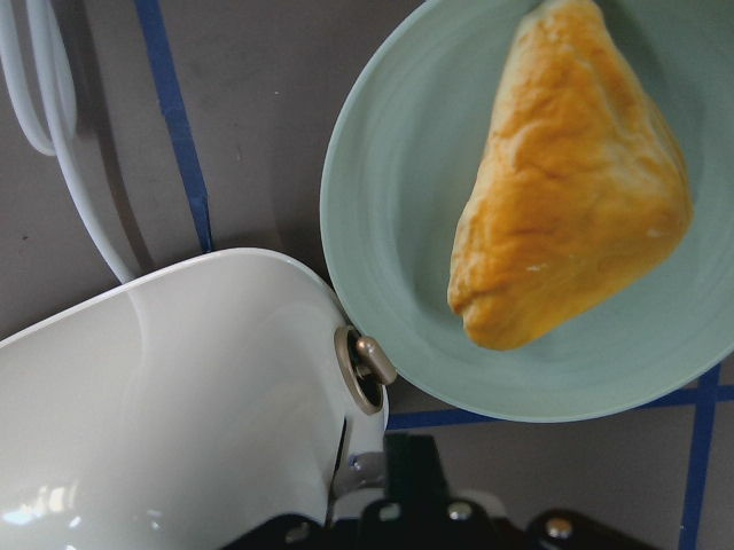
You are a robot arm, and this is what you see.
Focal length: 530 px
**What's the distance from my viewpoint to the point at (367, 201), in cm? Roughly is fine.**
23

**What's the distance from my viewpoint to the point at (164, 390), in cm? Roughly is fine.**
17

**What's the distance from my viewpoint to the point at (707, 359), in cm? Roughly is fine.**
24

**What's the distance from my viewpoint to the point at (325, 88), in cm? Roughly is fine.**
23

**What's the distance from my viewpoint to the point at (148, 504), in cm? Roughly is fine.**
14

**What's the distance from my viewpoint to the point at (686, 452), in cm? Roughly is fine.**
29

